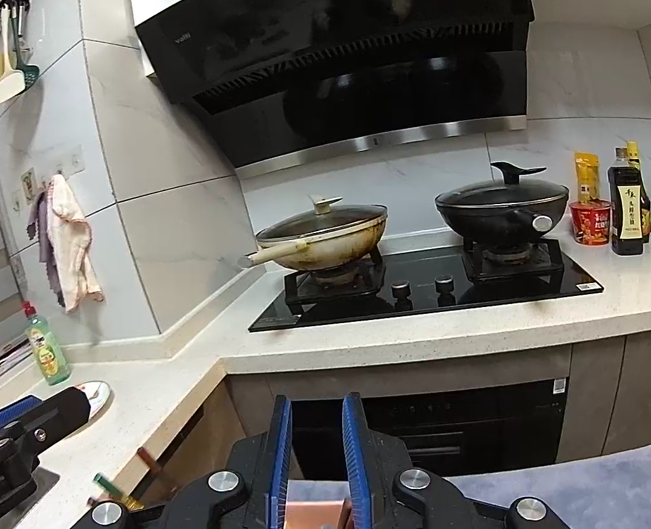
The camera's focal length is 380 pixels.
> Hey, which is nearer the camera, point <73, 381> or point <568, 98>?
point <73, 381>
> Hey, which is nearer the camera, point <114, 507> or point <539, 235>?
point <114, 507>
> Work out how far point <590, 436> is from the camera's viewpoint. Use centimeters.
59.9
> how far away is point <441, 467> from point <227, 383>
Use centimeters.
49.5
